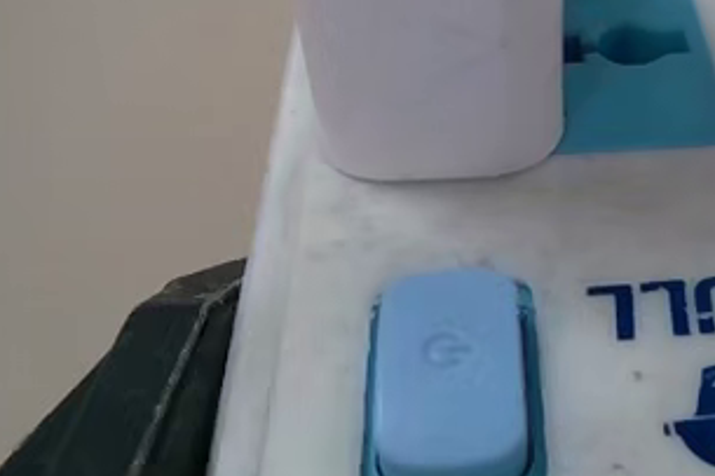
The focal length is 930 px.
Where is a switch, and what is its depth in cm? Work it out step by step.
Position in the image: (448, 430)
Endpoints: (372, 386), (524, 381)
Size in pixels = sqrt((524 - 372)^2 + (386 - 381)^2) = 152 px
Real size: about 1.1 cm
Distance = focal length * real size / size in pixels = 930 * 1.1 / 152 = 6.7 cm
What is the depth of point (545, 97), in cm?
8.0
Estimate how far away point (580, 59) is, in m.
0.096
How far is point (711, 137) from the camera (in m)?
0.086
